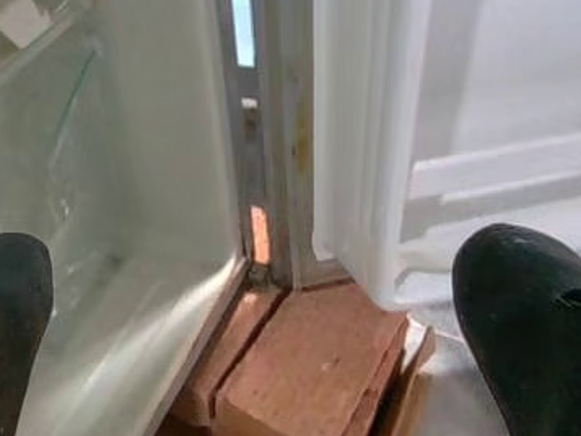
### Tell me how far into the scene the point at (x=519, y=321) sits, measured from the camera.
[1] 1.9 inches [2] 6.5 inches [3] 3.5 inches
3

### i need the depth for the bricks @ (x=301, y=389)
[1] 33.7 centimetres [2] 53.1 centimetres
2

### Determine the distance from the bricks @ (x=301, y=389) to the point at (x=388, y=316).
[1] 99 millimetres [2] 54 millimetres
1

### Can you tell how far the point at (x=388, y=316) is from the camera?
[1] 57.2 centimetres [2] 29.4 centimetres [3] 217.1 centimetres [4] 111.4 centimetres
1

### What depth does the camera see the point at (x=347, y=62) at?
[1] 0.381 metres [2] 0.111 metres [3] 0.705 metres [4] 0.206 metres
1

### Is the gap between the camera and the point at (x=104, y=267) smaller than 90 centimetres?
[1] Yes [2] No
1

